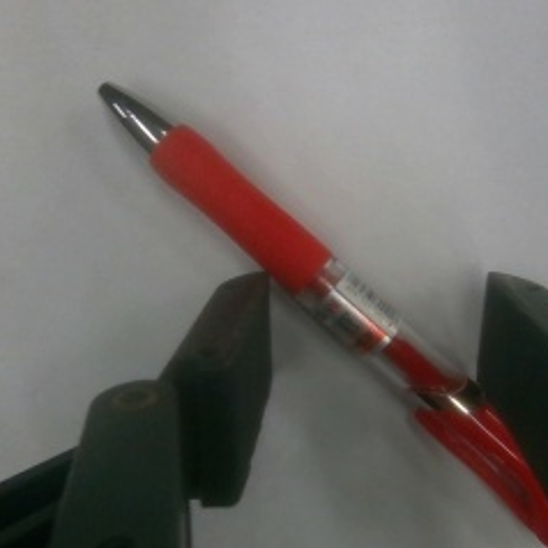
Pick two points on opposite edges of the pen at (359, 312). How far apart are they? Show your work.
Actual size: about 1.2 cm
Opposite edges: (337, 337), (376, 295)
Apparent size = sqrt((376 - 337)^2 + (337 - 295)^2) = 57 px
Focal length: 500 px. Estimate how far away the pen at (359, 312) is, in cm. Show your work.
Depth = focal length * actual size / apparent size = 500 * 1.2 / 57 = 10.5 cm
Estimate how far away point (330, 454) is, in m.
0.115
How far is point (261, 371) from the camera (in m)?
0.085
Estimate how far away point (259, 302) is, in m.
0.093
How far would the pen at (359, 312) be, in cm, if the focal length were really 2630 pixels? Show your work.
Depth = focal length * actual size / apparent size = 2630 * 1.2 / 57 = 55.4 cm
